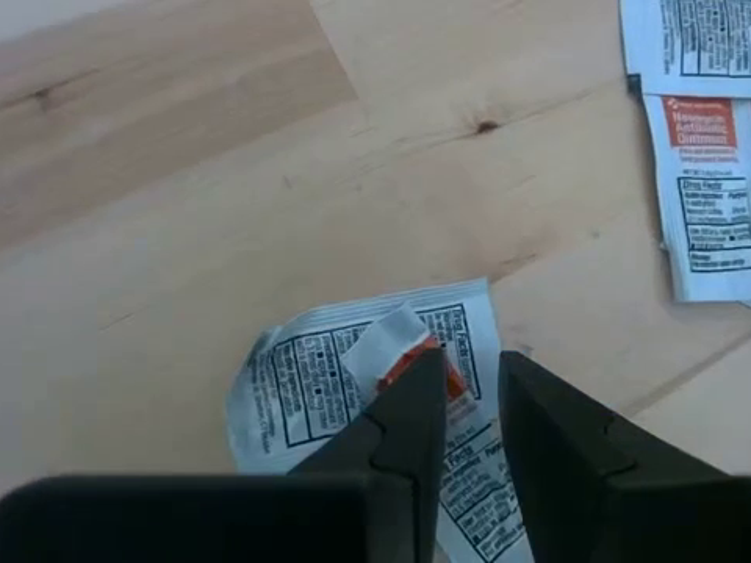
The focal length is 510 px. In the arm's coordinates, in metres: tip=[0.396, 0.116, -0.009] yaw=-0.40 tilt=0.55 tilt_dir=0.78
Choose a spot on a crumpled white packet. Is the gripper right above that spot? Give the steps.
Crumpled white packet: at (332, 383)
Spot straight below the gripper: (470, 368)
Error right in the picture ≈ -0.029 m
Error up in the picture ≈ -0.003 m
Picture right, in the arm's axes = (cos(yaw), sin(yaw)) = (cos(-0.40), sin(-0.40)) = (0.921, -0.389)
Picture up, in the arm's axes = (-sin(yaw), cos(yaw)) = (0.389, 0.921)
Move = error right · picture right + error up · picture up = -0.029 · (0.921, -0.389) + (-0.003) · (0.389, 0.921) = (-0.028, 0.009) m
Goal = tip + move = (0.396, 0.116) + (-0.028, 0.009) = (0.368, 0.125) m
Length of the move = √((-0.028)² + 0.009²) = 0.029 m
Lined up (within 0.02 m)? 0.029 ≥ 0.02, so no
